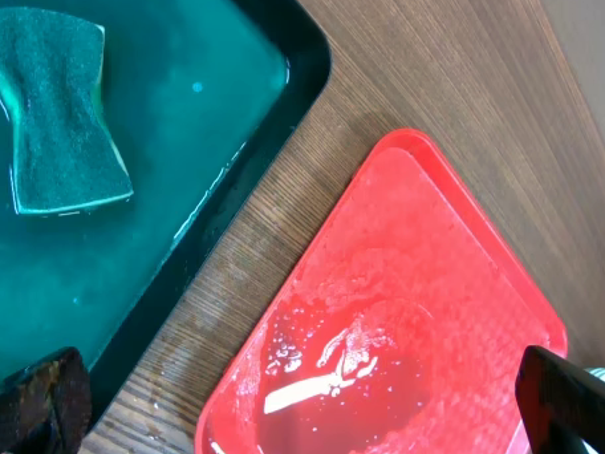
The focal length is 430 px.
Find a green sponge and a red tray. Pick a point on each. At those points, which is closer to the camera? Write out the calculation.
Green sponge: at (41, 44), depth ≈ 18.8 cm
Red tray: at (372, 371), depth ≈ 35.9 cm
Compare the depths: 18.8 < 35.9
Answer: green sponge
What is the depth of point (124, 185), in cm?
21.3
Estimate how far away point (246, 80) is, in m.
0.272
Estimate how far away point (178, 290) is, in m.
0.239
